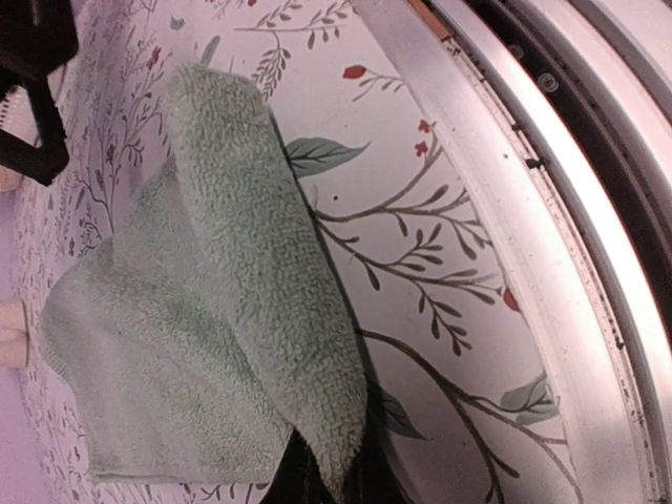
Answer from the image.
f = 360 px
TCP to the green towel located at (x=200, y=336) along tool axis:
2.9 cm
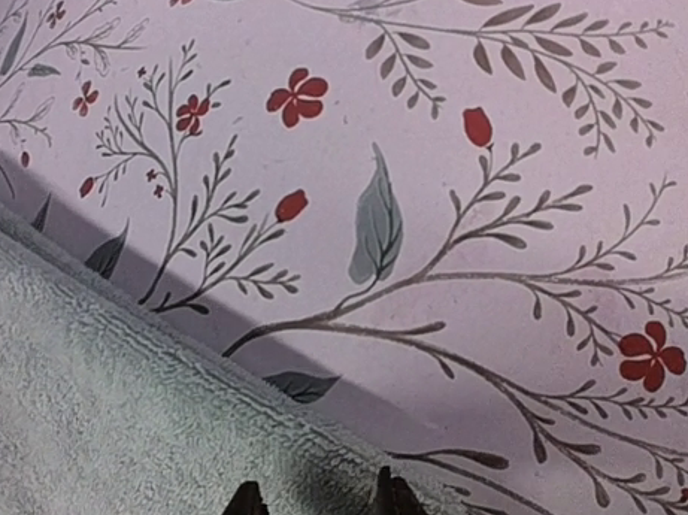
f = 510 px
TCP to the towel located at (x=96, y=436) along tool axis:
4.0 cm
